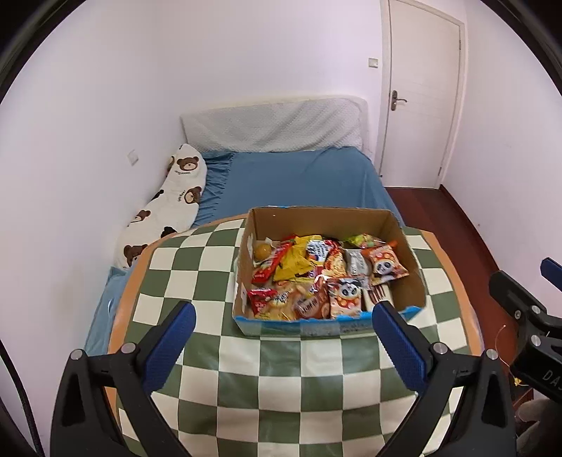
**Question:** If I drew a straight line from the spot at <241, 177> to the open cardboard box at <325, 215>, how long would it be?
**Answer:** 110.1cm.

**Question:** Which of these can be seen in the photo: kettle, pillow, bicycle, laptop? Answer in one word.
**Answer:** Pillow

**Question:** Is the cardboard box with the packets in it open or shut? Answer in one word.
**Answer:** Open

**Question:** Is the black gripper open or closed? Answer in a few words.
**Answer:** The gripper is open.

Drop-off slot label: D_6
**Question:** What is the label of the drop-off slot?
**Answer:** The drop-off slot label is D_6.

